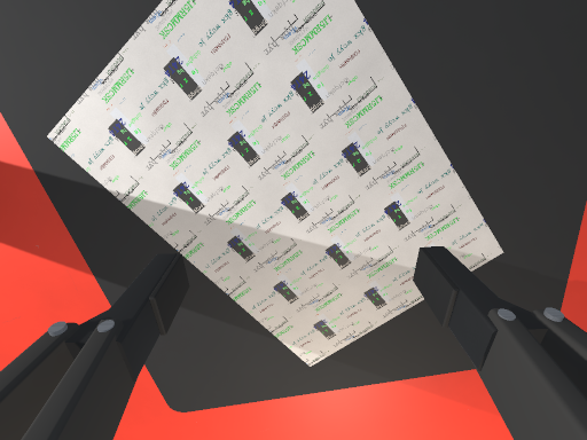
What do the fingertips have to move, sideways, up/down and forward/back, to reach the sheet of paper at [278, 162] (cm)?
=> Left 1.4cm, then up 2.8cm, then forward 9.1cm.
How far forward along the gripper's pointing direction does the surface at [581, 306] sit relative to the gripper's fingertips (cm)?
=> 8.6cm.
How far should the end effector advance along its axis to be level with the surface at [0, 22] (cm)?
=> 9.6cm.
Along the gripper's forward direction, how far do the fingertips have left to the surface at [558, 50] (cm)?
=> 9.6cm.
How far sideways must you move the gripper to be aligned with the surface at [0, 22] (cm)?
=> Left 17.8cm.
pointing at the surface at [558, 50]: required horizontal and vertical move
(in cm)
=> Right 16.9cm, then up 9.8cm.
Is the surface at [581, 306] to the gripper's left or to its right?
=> Right.
